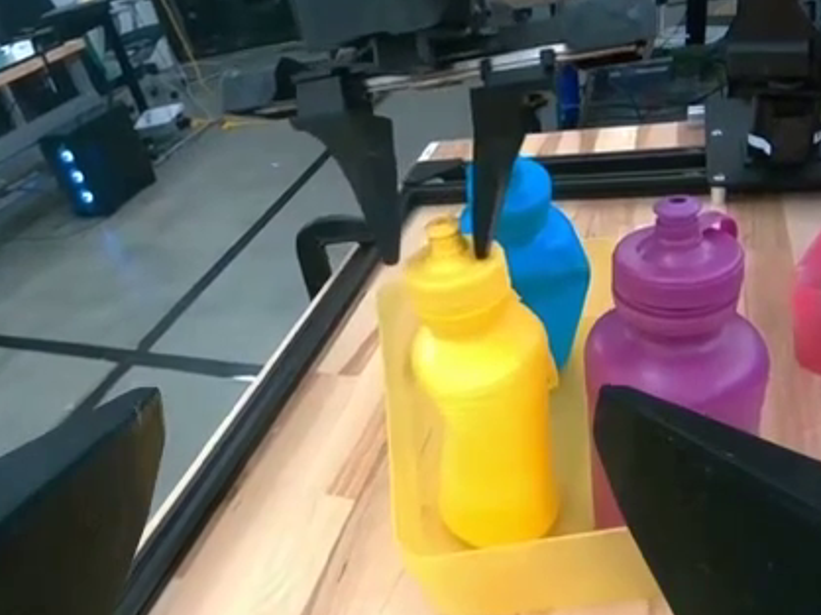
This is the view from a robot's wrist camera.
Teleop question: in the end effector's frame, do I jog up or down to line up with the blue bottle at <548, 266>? To aim directly at the blue bottle at <548, 266>, the end effector must shift, in its own frame, down.
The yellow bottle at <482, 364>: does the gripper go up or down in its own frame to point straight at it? In the tool frame, pointing straight at the yellow bottle at <482, 364> requires the gripper to move down.
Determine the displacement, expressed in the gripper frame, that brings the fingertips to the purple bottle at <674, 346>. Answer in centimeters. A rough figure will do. The fingertips will meet the purple bottle at <674, 346> after a gripper-frame move of 13 centimeters right, 5 centimeters down and 14 centimeters forward.
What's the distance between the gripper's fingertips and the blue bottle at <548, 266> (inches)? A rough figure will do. The Euclidean distance from the gripper fingertips to the blue bottle at <548, 266> is 12 inches.
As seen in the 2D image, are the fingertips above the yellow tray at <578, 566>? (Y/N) Y.
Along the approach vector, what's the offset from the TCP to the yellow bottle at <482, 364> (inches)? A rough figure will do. The approach depth from the fingertips to the yellow bottle at <482, 364> is about 7 inches.
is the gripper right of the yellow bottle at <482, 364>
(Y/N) N
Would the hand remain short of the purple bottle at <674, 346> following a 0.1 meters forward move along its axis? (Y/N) Y
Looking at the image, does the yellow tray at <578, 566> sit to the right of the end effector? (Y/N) Y
